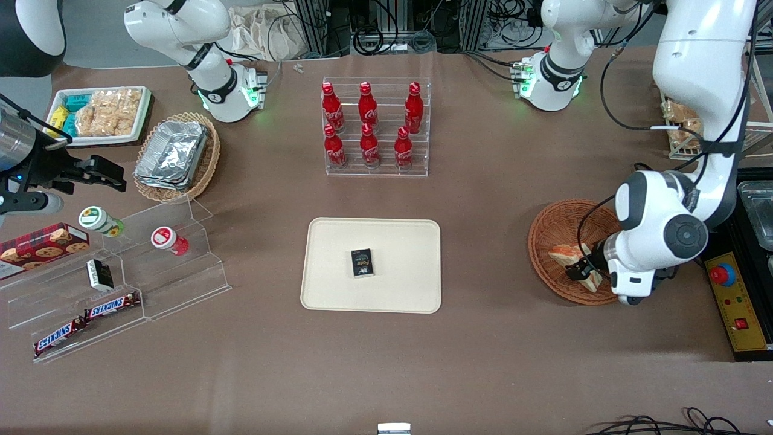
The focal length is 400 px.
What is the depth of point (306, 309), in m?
1.050
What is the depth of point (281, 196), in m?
1.185
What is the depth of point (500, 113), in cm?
125.2
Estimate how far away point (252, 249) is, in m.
1.125
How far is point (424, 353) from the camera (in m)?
0.999
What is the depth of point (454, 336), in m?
1.009
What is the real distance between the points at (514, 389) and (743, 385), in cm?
53.5
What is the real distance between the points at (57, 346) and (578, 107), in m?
1.615
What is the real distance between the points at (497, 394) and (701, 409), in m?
0.465
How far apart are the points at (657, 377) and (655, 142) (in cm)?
67.1
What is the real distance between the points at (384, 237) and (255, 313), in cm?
40.1
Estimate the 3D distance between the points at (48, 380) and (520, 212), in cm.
131.6
